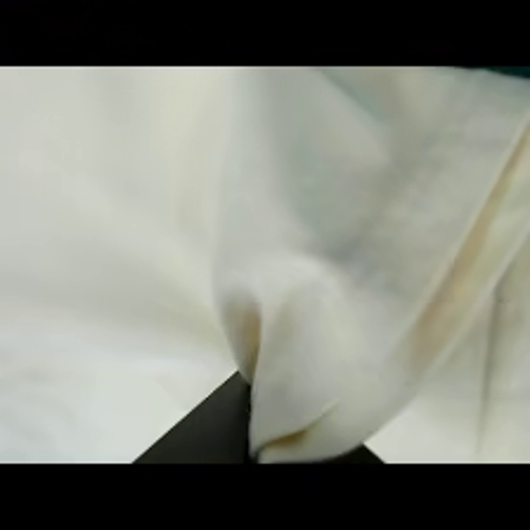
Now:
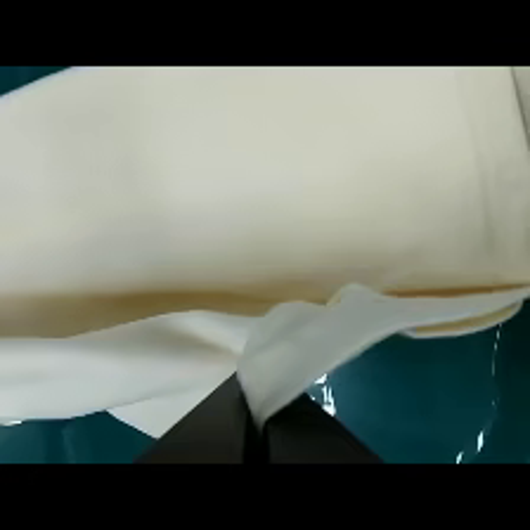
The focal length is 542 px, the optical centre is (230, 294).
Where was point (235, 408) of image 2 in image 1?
on the gripper
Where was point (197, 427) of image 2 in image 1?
on the gripper
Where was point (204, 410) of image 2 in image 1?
on the gripper
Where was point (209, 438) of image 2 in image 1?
on the gripper
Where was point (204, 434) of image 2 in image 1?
on the gripper
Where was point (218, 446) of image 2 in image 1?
on the gripper
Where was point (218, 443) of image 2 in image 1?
on the gripper
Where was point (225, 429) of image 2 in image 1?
on the gripper
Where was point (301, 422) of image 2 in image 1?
on the gripper
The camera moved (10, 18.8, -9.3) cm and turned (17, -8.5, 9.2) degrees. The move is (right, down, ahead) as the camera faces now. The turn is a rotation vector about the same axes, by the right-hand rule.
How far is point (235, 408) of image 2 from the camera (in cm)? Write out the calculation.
Same point in image 1: it moves with the camera, so can't triangulate
Depth by eye ≈ 13.3 cm
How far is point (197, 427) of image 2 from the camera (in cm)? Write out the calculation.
Same point in image 1: it moves with the camera, so can't triangulate
Depth by eye ≈ 12.1 cm
